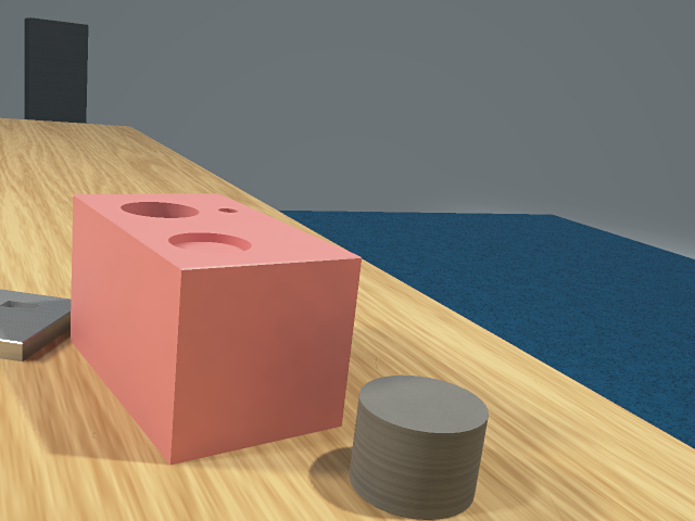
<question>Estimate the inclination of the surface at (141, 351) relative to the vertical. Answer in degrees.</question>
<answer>Approximately 0 degrees</answer>
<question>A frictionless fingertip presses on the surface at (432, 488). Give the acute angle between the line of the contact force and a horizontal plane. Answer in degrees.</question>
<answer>Approximately 0 degrees</answer>
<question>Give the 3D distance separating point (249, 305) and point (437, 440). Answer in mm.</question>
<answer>Approximately 78 millimeters</answer>
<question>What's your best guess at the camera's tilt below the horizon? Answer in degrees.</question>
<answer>Approximately 14 degrees</answer>
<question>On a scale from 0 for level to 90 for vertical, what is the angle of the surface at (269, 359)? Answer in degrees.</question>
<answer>Approximately 90 degrees</answer>
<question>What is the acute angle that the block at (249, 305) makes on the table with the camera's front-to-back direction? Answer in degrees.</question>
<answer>Approximately 37 degrees</answer>
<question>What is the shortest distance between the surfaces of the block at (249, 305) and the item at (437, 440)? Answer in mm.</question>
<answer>Approximately 23 millimeters</answer>
